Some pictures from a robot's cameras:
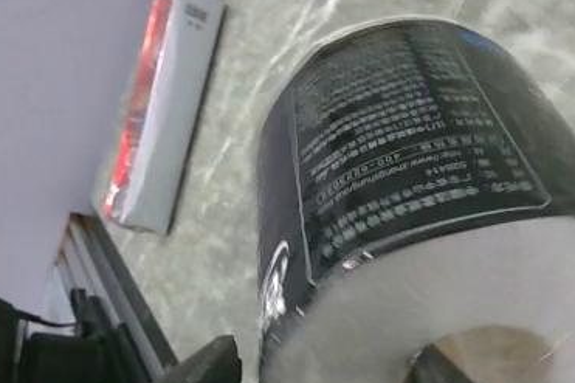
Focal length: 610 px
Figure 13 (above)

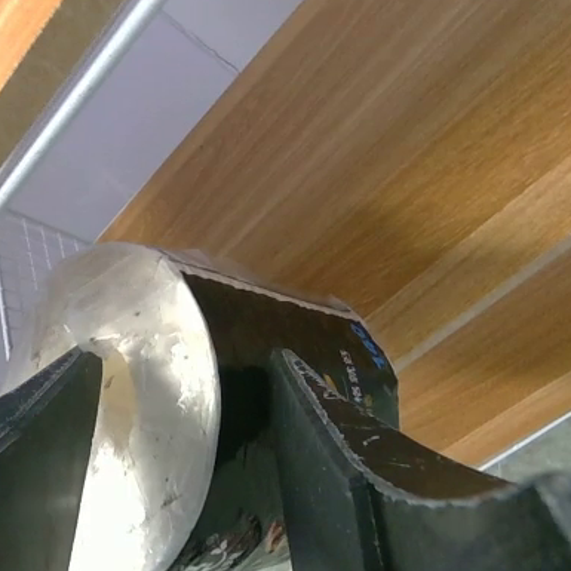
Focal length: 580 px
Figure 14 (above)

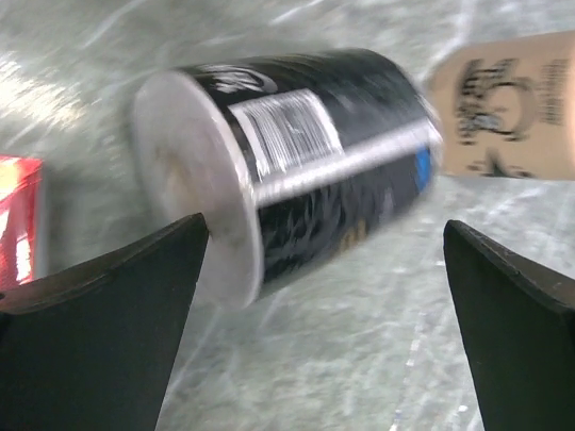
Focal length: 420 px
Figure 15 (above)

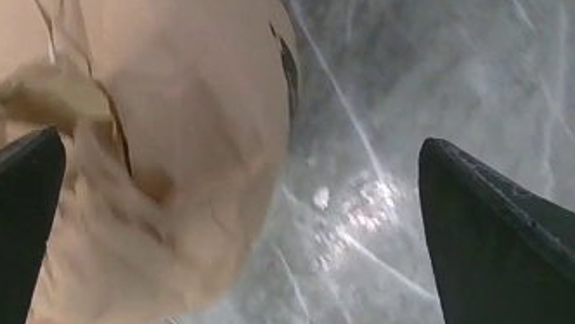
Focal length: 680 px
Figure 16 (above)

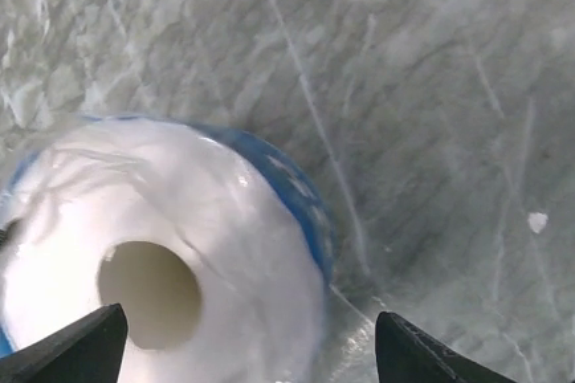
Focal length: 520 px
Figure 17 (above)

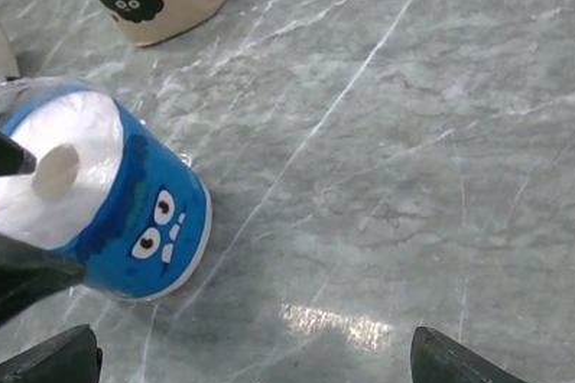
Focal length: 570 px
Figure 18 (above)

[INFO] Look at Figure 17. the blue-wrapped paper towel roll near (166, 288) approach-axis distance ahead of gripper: 15 mm
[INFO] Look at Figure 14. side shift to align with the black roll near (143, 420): 9 mm to the left
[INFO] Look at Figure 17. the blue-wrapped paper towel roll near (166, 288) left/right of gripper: Left
